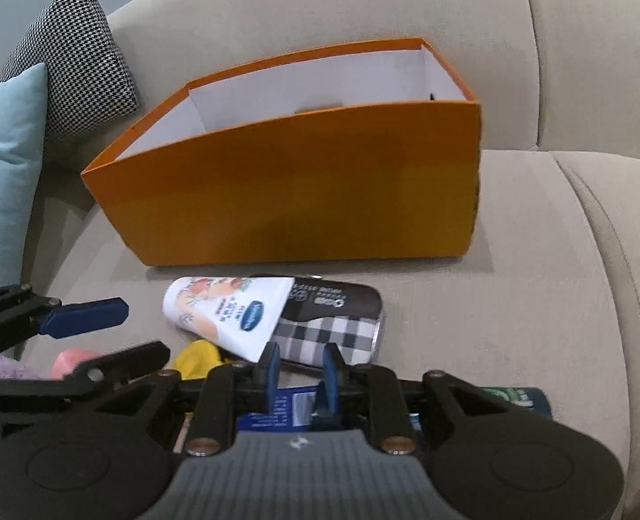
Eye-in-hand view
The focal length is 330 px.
(1) If I'm looking through this camera, how far away is the surface at 190,85? Answer in a sentence.
Solution: It's about 34.0 centimetres away.
(2) depth of the surface at 339,77 relative to the surface at 423,220, how much more
Answer in a sentence.
Solution: The gap is 12.1 centimetres.
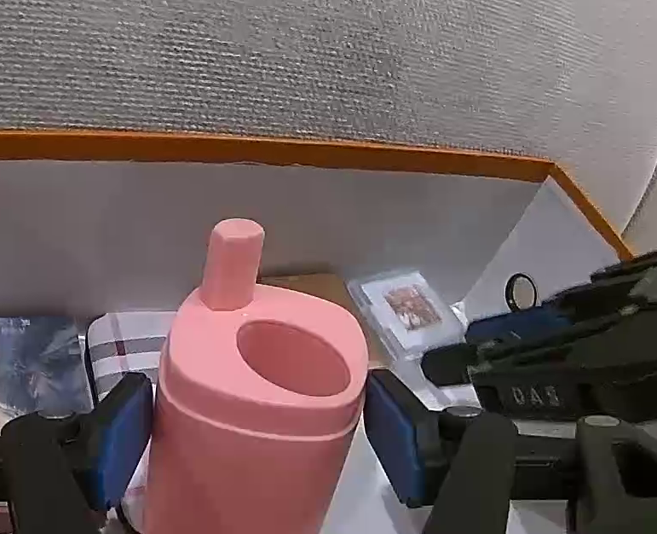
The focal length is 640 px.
(3) If I'm looking through this camera, how far away is the surface at 10,321? Answer in a sentence.
Solution: It's about 23.7 centimetres away.
(4) depth of the surface at 567,49 relative to the surface at 62,376, how much more
Answer in a sentence.
Solution: The gap is 8.0 centimetres.
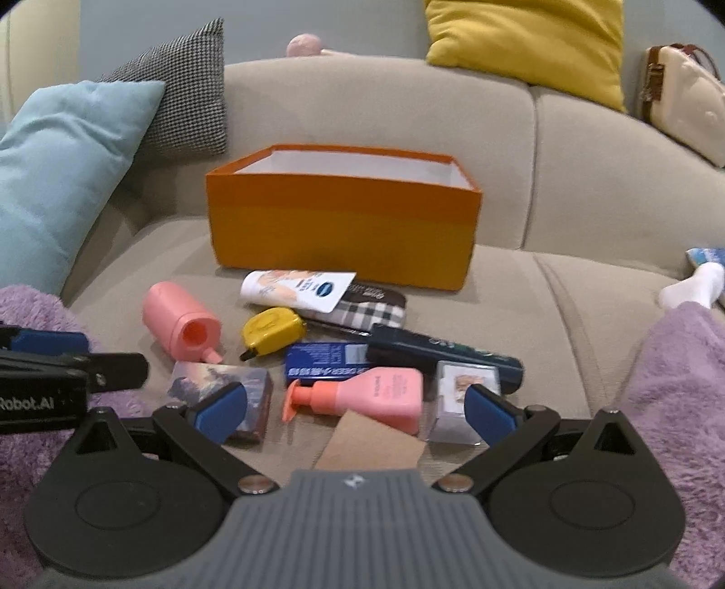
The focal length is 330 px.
(5) If I'm looking through this camera, how far away is the surface at 230,243? Answer in a sentence.
Solution: It's about 35.2 centimetres away.
(6) depth of the surface at 354,181 relative to the surface at 287,494, how much more
Answer in a sentence.
Solution: The gap is 24.6 centimetres.
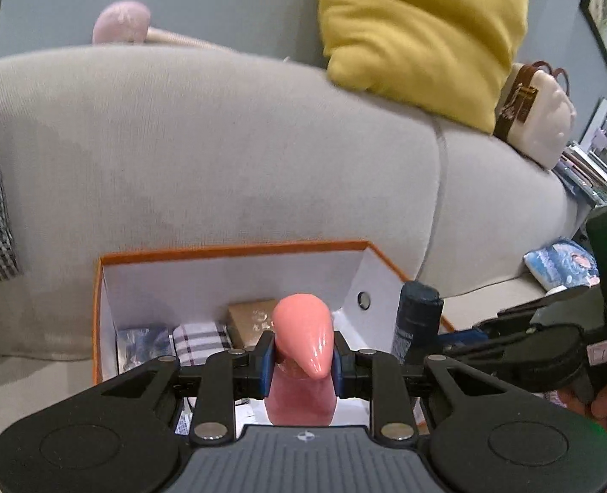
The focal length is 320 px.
(7) If I'm looking through this camera, how far away is the surface at 296,304? Answer in a sentence.
Solution: It's about 13.6 centimetres away.
